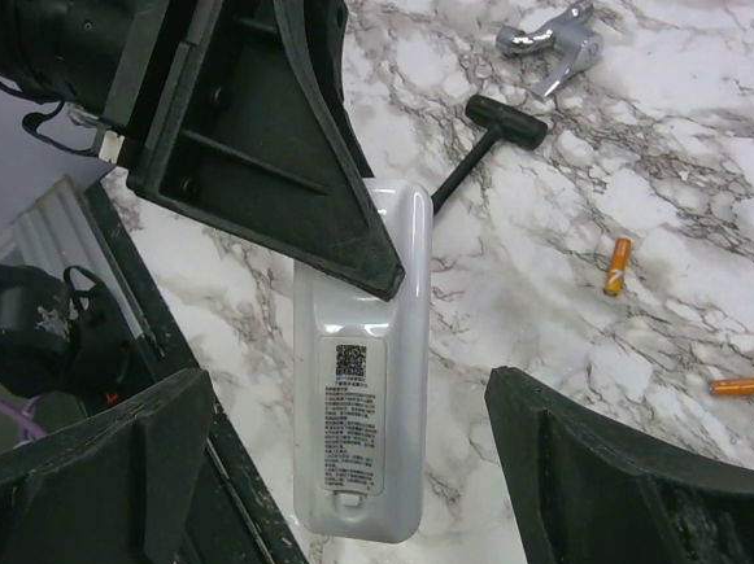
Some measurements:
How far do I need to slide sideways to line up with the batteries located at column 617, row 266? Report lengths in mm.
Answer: Right 184 mm
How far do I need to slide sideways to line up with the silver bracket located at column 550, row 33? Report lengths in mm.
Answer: Right 168 mm
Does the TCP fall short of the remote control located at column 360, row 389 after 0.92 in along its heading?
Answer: No
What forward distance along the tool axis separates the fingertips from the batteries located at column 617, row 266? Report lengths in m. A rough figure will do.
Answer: 0.18 m
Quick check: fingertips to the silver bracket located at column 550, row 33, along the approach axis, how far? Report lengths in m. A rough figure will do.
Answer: 0.39 m
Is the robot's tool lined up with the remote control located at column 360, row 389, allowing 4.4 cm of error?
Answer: Yes
